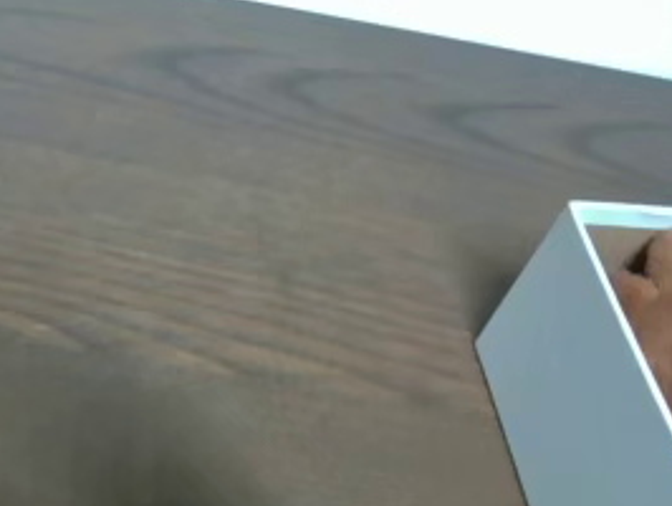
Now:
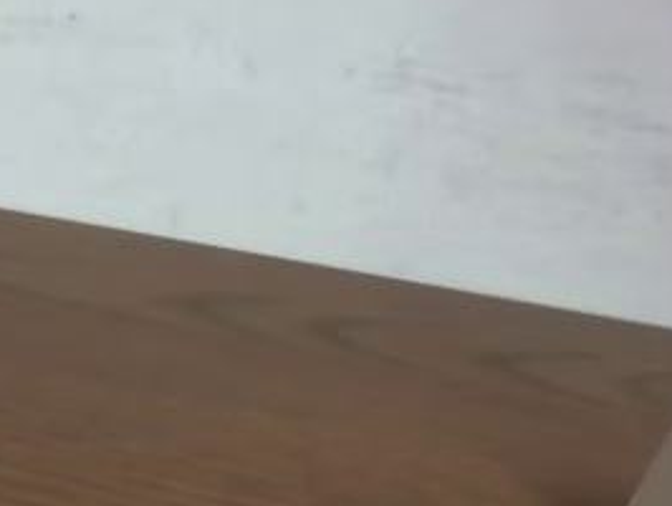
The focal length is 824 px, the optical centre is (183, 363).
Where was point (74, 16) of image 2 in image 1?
out of view
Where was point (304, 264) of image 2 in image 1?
[273, 8]
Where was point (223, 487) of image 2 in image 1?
[182, 255]
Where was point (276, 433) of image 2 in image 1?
[232, 201]
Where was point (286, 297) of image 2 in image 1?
[252, 49]
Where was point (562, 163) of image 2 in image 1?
out of view
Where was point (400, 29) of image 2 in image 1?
out of view
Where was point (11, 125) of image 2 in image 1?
out of view
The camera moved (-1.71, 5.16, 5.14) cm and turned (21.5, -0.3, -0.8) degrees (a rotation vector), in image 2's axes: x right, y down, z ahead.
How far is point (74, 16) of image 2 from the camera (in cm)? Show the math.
In image 1: out of view, so can't triangulate
Depth by eye ≈ 54.4 cm
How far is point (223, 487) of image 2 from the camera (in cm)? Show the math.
In image 1: (182, 255)
Lens distortion: small
Corrected for the turn = (182, 255) rotated by (-21.5, 0.3, 0.8) degrees = (186, 569)
Disparity in y = 569 - 487 = 82 px
Pixels from centre = 569 - 363 = 206 px
Depth = (focal length × move down - pixels from centre × move ahead) / disparity = (824 × 5.16 - 206 × 5.14) / 82 = (4251.84 - 1058.84) / 82 = 3193 / 82 = 38.9 cm
